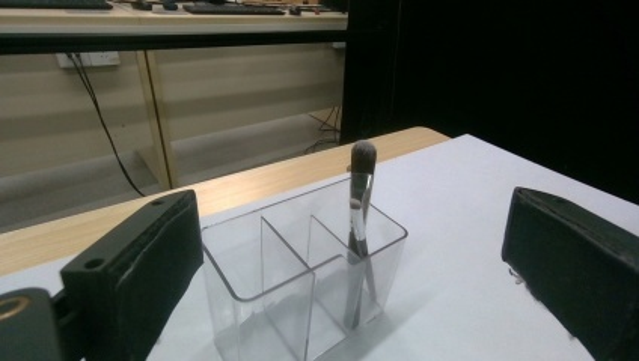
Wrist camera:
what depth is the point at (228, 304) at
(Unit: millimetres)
167 mm

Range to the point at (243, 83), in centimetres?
148.3 cm

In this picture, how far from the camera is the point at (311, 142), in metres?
2.043 m

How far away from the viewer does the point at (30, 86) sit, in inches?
39.9 in

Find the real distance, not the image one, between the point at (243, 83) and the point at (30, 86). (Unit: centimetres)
74.1 cm

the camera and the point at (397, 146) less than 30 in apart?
yes

